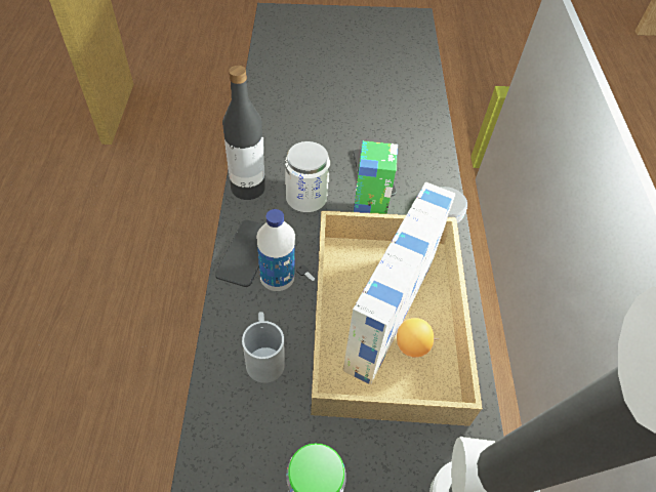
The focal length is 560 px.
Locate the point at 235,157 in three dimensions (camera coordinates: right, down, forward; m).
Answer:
(-0.185, -0.176, 1.109)

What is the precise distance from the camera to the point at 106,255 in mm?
1975

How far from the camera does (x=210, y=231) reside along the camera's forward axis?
206.6 cm

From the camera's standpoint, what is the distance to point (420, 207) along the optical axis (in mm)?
931

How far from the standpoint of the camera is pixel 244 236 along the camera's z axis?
1.135 metres

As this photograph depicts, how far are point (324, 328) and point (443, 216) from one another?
0.294 meters

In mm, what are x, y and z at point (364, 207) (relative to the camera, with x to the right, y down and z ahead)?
(71, -76, 1116)

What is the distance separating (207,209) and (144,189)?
0.281 m

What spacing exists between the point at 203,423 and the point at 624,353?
70.5 centimetres

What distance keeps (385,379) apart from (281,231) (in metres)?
0.311

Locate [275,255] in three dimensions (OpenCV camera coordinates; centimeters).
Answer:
(-9.2, 1.7, 97.8)

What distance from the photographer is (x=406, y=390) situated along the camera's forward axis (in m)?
0.962

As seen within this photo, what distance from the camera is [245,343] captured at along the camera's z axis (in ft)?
3.031

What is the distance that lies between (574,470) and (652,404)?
19.9cm

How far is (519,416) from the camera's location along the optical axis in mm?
1705

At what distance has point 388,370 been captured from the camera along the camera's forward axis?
98.2 cm

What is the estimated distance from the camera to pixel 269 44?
1.554 meters

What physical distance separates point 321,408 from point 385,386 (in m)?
0.126
